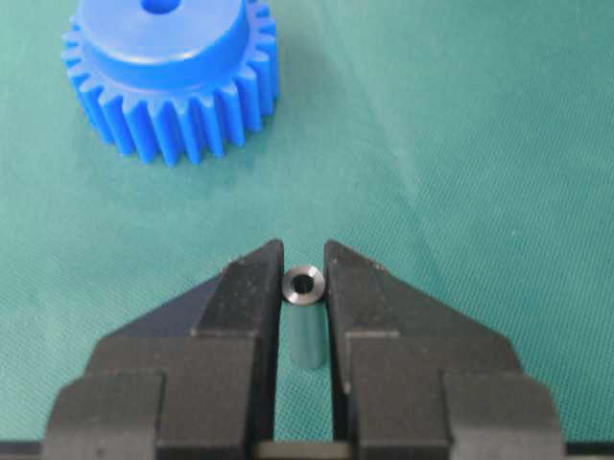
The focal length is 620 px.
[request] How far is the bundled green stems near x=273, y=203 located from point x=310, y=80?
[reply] I can't tell, because I don't see any bundled green stems.
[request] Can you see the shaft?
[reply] yes
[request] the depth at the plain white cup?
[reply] This image doesn't seem to have a plain white cup in it.
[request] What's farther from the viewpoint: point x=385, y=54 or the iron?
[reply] I can't tell, because I don't see any iron.
